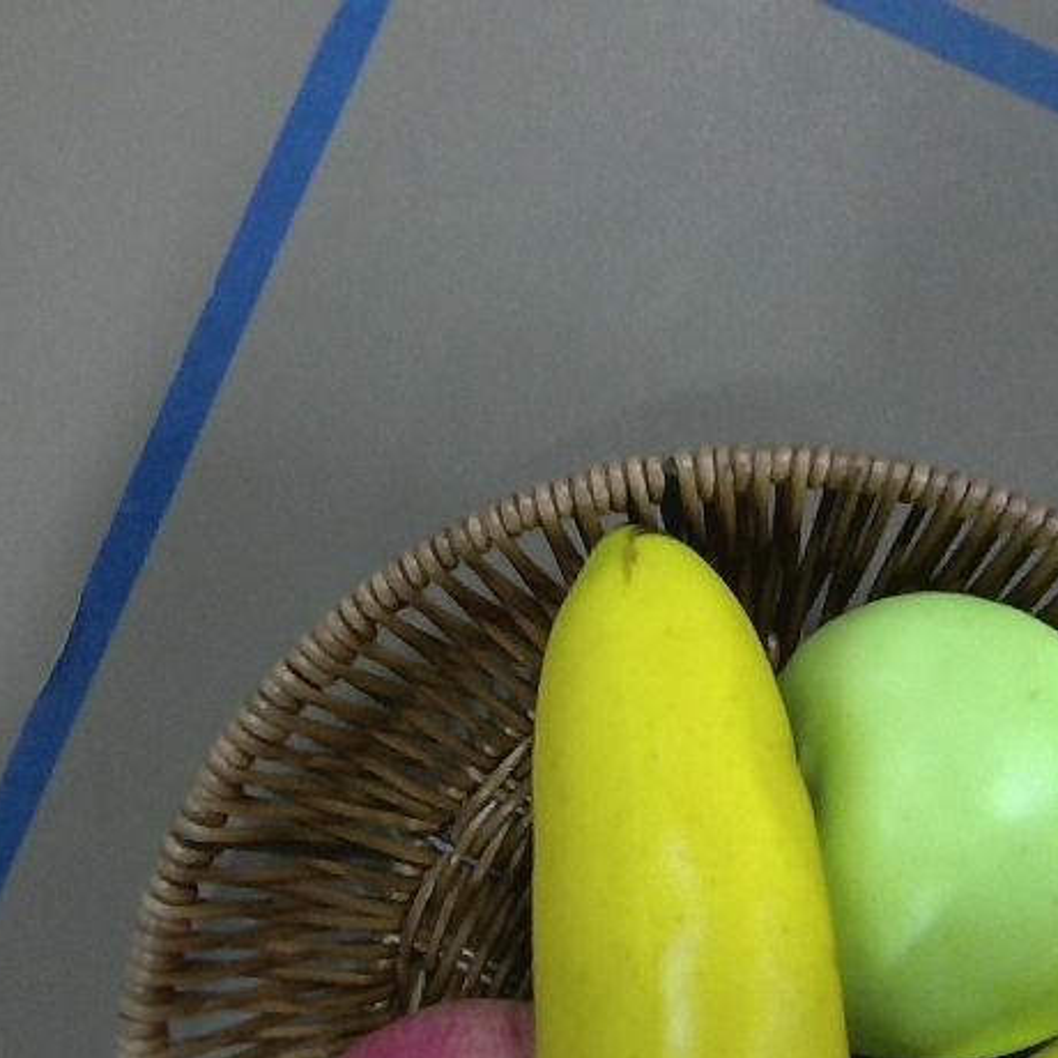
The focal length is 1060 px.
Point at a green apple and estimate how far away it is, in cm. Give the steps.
Pixel: (980, 815)
Opposite edges: (951, 595), (1038, 1042)
Size in pixels = √((1038 - 951)² + (1042 - 595)²) = 455 px
Physical size ≈ 6.5 cm
Distance from the camera = focal length · physical size / size in pixels = 1060 · 6.5 / 455 = 15.1 cm
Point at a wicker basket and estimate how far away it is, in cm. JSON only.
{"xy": [313, 783], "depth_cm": 20.3}
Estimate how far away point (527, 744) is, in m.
0.212
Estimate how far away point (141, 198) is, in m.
0.229
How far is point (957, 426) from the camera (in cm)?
22.0
